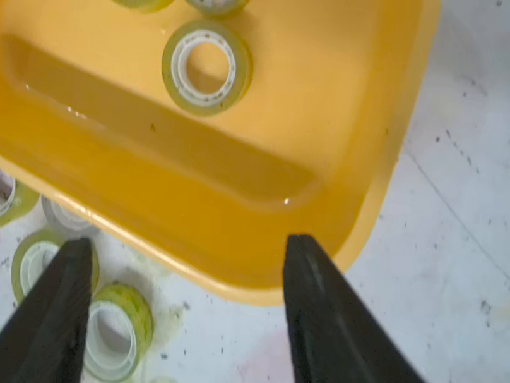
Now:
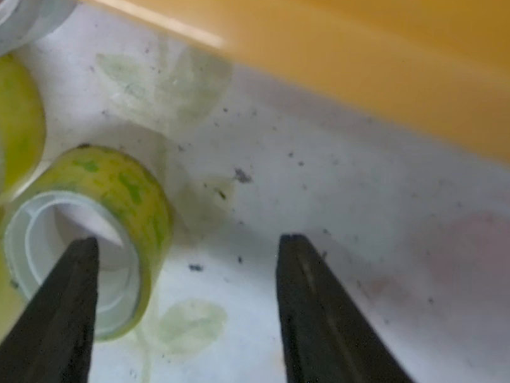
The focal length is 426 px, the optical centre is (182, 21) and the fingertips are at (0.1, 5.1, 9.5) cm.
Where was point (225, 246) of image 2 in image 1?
[178, 344]
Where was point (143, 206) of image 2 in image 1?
[140, 314]
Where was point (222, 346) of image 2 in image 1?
out of view
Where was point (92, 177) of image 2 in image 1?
[118, 297]
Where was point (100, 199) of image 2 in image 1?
[121, 307]
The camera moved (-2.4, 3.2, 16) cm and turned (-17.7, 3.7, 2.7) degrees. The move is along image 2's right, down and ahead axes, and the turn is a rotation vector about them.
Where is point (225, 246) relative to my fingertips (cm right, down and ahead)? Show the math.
Same point in image 1: (178, 344)
Lens distortion: small, but non-square pixels can throw off triangulation
Depth ≈ 11.1 cm
Right of the camera ≈ 1.1 cm
Down from the camera ≈ 5.5 cm
From the fingertips = (right, down, depth) − fingertips = (1.1, 5.5, 11.1) − (0.1, 5.1, 9.5) = (1.0, 0.4, 1.6) cm
Would the fingertips close on that exact spot? maybe
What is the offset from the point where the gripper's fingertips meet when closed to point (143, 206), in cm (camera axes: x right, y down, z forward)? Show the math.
Same point in image 1: (140, 314)
Lens distortion: small, but non-square pixels can throw off triangulation
Depth ≈ 10.1 cm
Right of the camera ≈ -0.9 cm
Down from the camera ≈ 4.1 cm
From the fingertips = (right, down, depth) − fingertips = (-0.9, 4.1, 10.1) − (0.1, 5.1, 9.5) = (-1.0, -1.0, 0.6) cm
Would the fingertips close on that exact spot? maybe
